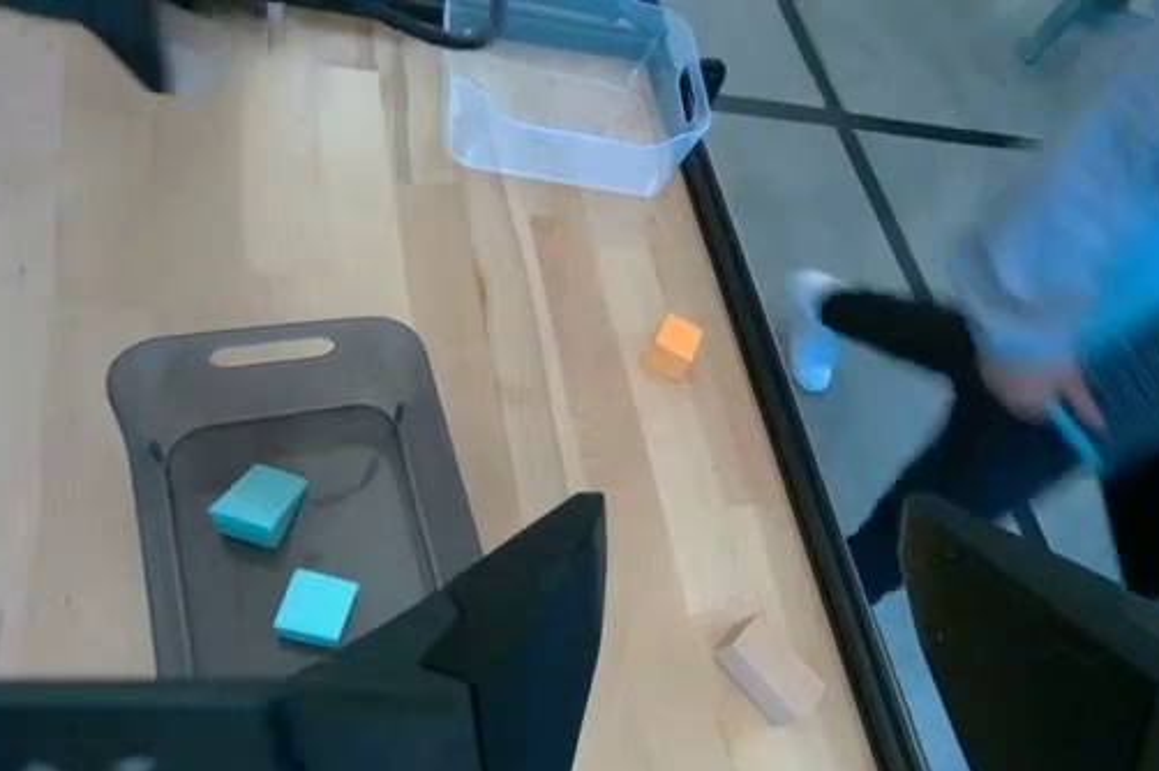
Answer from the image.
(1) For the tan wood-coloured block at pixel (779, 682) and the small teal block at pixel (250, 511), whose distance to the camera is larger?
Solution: tan wood-coloured block
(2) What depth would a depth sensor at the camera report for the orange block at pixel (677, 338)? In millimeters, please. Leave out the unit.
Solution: 534
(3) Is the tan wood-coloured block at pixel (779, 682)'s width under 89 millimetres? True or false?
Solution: True.
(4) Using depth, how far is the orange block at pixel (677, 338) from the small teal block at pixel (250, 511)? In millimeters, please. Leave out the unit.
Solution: 288
